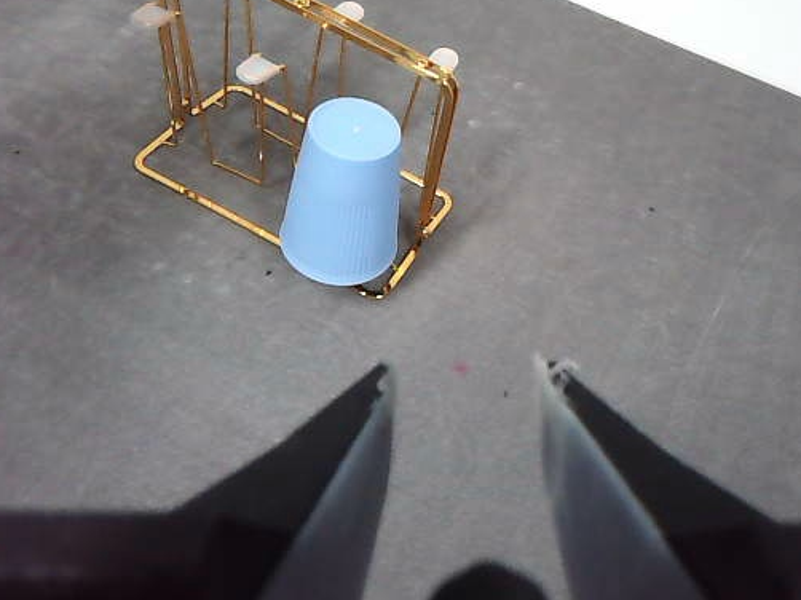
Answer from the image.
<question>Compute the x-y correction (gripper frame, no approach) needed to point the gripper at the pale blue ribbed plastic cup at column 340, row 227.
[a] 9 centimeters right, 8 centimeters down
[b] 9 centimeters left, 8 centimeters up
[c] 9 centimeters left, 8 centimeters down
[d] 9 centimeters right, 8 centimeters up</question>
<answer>c</answer>
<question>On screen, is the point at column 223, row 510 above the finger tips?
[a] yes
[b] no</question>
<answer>b</answer>
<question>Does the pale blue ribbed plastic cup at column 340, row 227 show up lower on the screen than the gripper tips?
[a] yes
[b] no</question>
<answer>b</answer>
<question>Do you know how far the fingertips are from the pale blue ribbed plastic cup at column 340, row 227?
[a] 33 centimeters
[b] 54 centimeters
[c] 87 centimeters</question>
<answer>a</answer>
